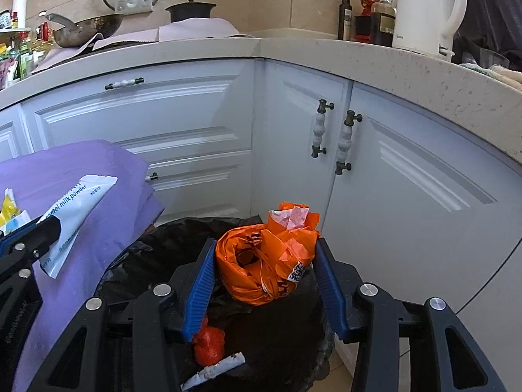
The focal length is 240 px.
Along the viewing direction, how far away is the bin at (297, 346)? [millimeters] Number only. 205
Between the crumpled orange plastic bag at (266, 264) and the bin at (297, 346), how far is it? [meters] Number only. 0.164
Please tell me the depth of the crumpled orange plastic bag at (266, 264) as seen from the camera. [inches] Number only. 4.2
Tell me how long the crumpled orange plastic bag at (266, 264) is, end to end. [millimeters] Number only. 53
